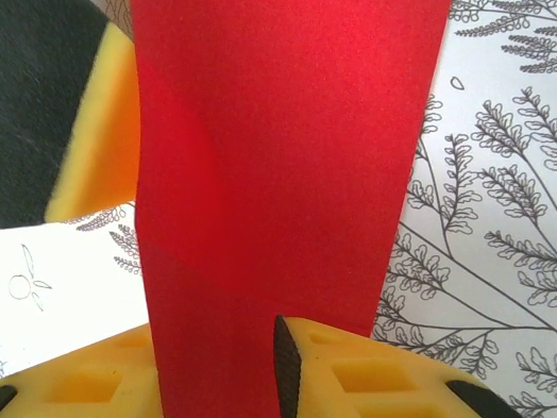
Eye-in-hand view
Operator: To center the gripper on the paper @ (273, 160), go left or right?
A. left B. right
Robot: B
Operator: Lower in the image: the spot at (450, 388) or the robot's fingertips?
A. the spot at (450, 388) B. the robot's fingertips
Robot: A
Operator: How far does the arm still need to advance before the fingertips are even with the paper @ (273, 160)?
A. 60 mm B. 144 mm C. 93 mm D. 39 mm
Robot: D
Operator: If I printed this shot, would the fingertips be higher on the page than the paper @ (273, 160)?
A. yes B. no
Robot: B
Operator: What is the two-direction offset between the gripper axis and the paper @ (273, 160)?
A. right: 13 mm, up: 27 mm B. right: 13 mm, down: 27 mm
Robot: A
